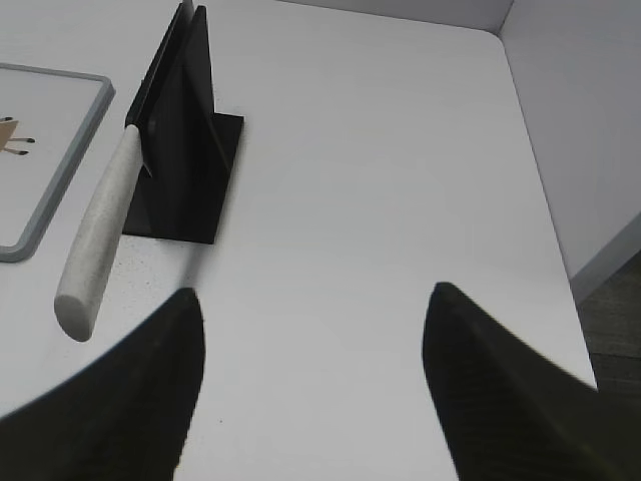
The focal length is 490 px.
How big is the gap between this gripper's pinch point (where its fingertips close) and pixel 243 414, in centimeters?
24.1

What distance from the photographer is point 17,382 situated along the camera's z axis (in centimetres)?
32.8

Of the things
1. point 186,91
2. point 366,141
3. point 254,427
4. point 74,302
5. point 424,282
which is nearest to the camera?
point 74,302

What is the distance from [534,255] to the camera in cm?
44.3

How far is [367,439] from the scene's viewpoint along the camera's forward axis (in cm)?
33.2

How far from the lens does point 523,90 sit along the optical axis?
57.1cm

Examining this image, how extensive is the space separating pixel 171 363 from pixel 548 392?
6.6cm

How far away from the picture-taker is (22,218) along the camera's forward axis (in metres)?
0.40

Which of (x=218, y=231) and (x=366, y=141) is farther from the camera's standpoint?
(x=366, y=141)

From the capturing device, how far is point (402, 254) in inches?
16.79

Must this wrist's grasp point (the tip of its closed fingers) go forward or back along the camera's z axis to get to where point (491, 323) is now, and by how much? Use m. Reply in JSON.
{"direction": "back", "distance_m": 0.023}

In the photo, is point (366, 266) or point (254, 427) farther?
point (366, 266)

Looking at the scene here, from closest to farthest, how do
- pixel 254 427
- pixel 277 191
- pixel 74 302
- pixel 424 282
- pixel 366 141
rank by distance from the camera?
1. pixel 74 302
2. pixel 254 427
3. pixel 424 282
4. pixel 277 191
5. pixel 366 141

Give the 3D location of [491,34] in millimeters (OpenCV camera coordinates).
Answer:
(224, -249, 658)

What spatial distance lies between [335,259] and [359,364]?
9.2 cm

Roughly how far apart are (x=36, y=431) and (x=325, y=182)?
1.339 feet

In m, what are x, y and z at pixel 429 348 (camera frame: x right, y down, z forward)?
(0.025, 0.030, 0.117)

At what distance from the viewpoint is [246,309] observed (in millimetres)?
378

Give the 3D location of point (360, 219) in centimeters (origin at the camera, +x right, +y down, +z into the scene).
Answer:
(3.4, -0.2, 44.4)

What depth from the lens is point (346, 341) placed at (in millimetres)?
372

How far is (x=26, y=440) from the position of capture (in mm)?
63

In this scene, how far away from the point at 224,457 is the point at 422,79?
0.45 meters

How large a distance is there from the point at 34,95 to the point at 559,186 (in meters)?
0.51

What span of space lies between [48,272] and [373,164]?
0.30 meters

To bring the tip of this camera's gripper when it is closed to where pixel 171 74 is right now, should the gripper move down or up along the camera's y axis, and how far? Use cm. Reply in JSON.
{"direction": "up", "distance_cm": 12.8}

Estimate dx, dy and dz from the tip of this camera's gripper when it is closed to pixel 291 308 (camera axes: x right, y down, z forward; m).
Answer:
(-0.023, 0.042, 0.262)
